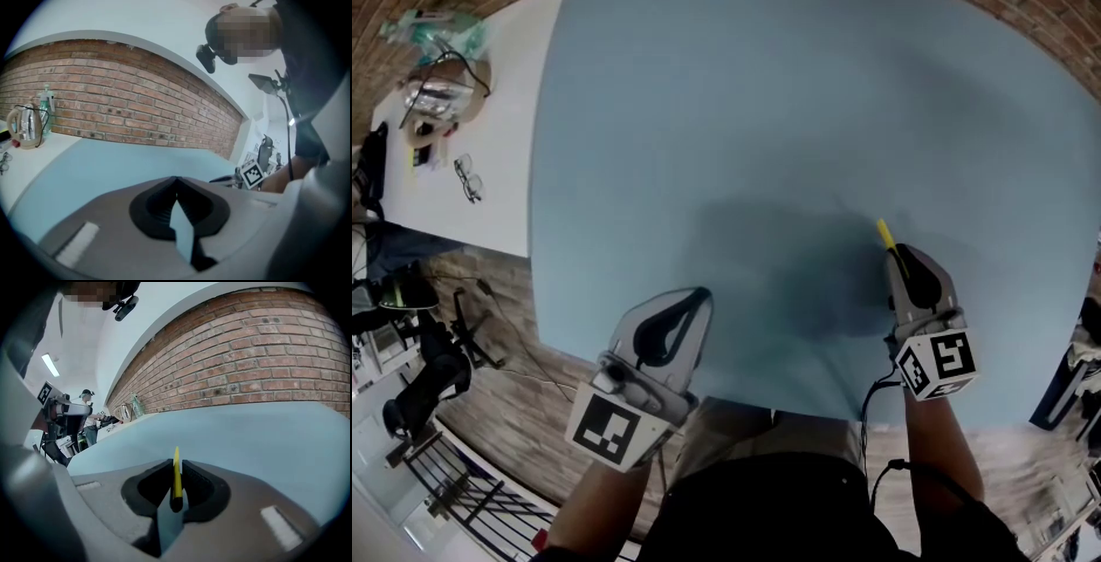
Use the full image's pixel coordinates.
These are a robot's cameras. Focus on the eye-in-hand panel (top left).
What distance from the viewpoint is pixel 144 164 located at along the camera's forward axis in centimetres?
39.2

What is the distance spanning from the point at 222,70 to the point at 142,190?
0.95m

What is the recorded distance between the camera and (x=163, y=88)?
548mm

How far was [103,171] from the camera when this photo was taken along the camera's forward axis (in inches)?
9.79

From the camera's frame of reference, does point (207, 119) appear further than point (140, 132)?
Yes

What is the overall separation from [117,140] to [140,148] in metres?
0.17

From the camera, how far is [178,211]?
0.20m

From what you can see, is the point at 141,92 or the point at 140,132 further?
the point at 140,132

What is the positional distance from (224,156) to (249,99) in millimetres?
1048

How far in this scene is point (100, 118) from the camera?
16.23 inches

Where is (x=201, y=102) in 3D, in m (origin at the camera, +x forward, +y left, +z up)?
(0.742, -0.248, 0.335)

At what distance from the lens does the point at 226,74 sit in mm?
615

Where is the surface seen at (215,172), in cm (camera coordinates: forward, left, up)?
(49.4, -26.5, -23.2)

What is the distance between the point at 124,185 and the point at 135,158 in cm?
19.1

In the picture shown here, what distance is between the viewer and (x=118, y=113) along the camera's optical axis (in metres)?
0.46

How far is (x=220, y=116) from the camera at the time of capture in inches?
37.28

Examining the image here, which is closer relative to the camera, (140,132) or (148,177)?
(148,177)
